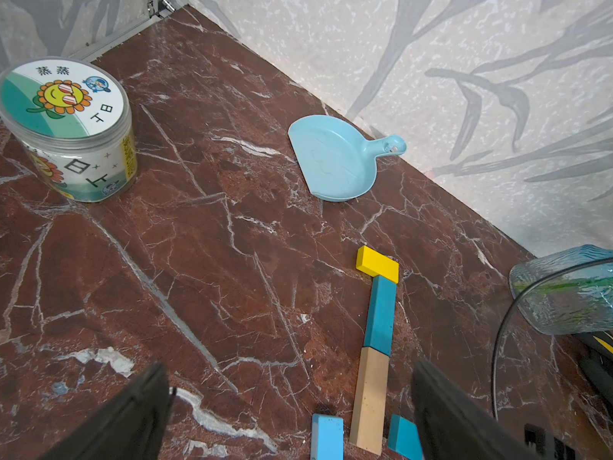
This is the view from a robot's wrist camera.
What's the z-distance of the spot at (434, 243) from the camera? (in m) I'd estimate 0.462 m.
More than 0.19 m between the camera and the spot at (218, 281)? yes
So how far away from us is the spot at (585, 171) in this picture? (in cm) Roughly 48.2 cm from the viewpoint.
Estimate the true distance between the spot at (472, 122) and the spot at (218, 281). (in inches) 19.0 in
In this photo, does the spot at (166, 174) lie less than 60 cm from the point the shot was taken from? yes
